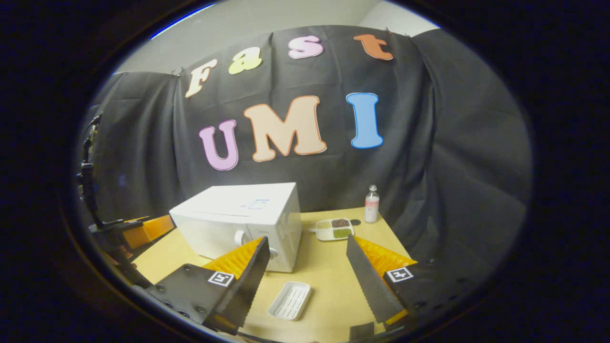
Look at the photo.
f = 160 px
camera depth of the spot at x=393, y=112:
0.60 m
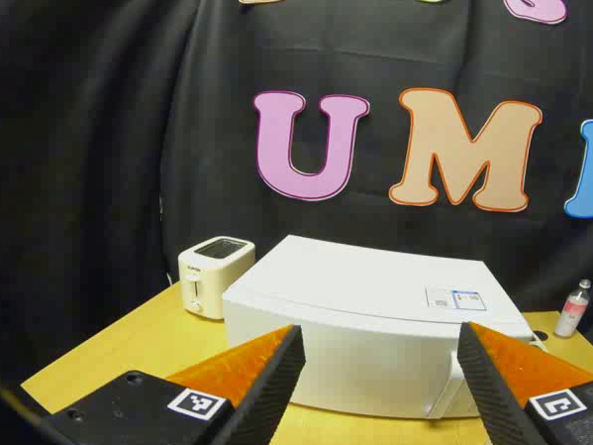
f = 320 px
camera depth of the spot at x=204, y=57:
0.83 m
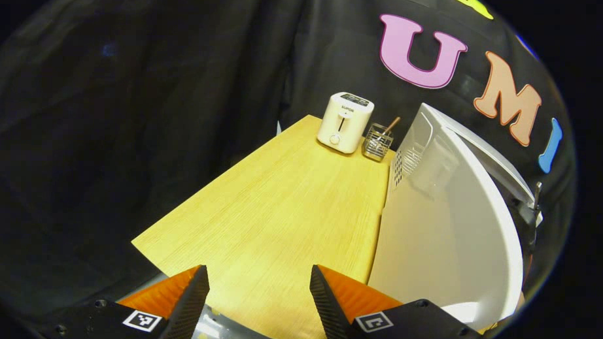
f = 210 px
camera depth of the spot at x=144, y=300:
0.06 m
